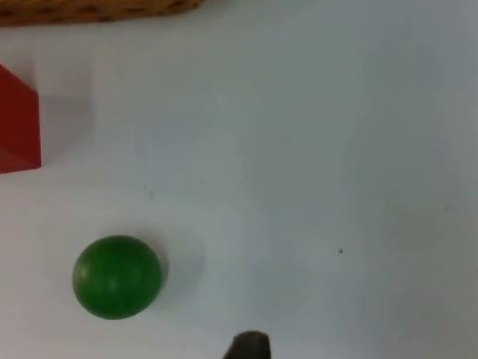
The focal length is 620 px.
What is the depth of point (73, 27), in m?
0.390
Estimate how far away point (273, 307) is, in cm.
34.6
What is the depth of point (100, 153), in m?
0.371
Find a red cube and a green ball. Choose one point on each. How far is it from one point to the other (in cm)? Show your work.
Red cube: at (5, 104), depth ~ 33.8 cm
Green ball: at (118, 273), depth ~ 31.8 cm
Difference across the image ~ 11.1 cm
Depth difference = 33.8 - 31.8 = 2.0 cm
Total distance = sqrt(difference across the image**2 + depth difference**2) = sqrt(11.1**2 + 2.0**2) = 11.3 cm
